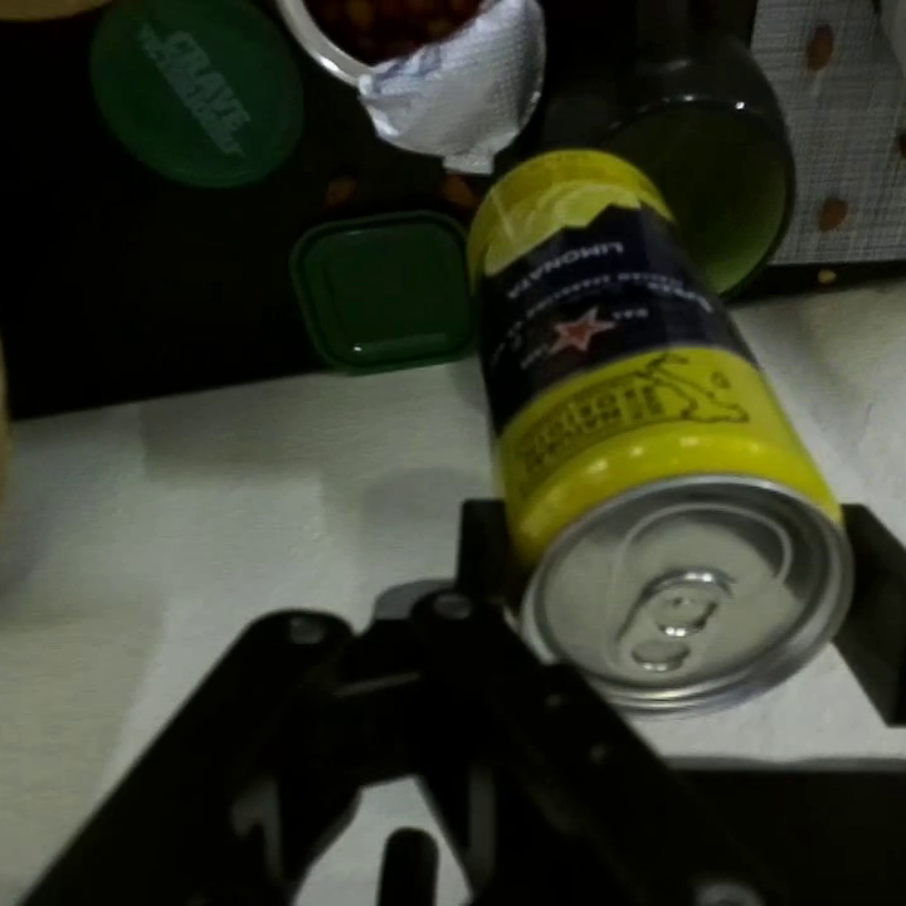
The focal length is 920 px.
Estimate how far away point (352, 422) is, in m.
0.48
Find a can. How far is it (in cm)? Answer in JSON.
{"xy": [671, 505], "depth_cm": 13.8}
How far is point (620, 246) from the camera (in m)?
0.18
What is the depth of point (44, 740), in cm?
38.8
